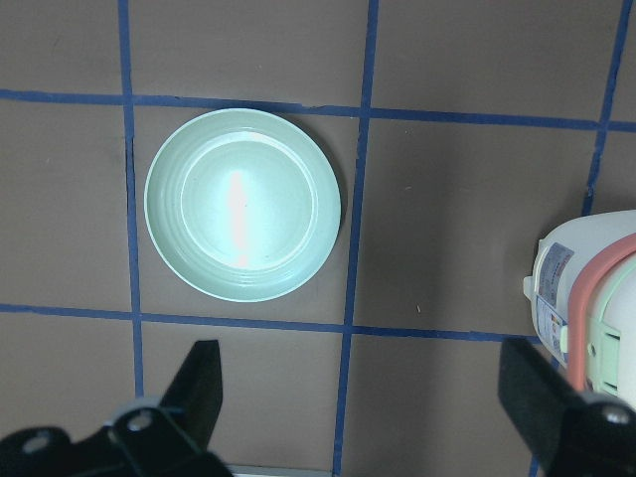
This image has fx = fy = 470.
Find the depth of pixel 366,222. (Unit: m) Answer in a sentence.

From the viewpoint of this photo, pixel 366,222 is 0.496 m away.

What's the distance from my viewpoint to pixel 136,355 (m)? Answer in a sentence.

The distance from the camera to pixel 136,355 is 0.540 m.

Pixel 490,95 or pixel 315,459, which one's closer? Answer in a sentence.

Looking at pixel 315,459 and pixel 490,95, what sits nearer the lens is pixel 490,95.

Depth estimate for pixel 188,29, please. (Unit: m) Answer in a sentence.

The depth of pixel 188,29 is 0.452 m.

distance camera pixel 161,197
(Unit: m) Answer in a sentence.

The distance from the camera to pixel 161,197 is 0.484 m.

